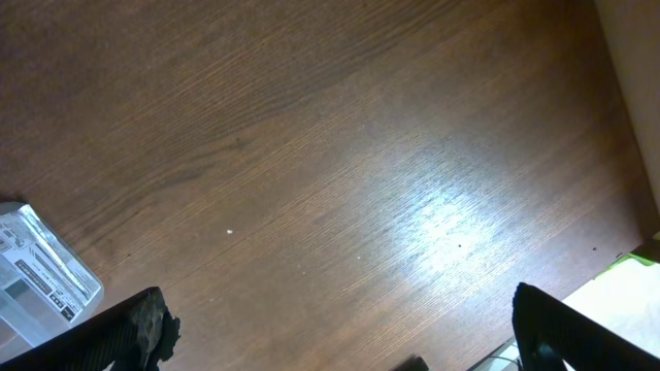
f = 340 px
Distance from the fingertips to the container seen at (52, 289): 25 cm.
